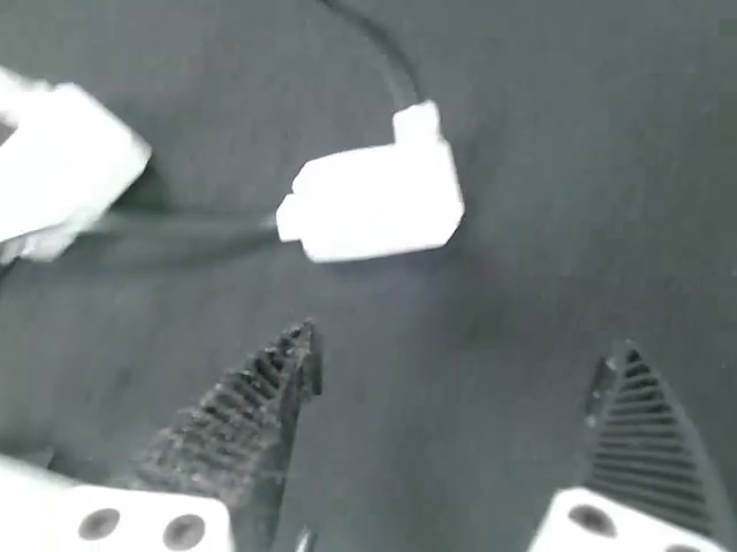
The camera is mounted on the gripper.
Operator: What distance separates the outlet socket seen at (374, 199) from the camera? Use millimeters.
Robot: 161 mm
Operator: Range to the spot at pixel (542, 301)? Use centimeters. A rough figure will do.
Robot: 18 cm
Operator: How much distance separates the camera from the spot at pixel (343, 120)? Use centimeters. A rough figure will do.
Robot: 18 cm
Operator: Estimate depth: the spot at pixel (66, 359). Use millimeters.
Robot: 177 mm
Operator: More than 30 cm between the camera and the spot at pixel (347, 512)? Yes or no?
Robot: no
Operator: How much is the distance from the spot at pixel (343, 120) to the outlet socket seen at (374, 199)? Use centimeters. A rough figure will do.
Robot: 4 cm
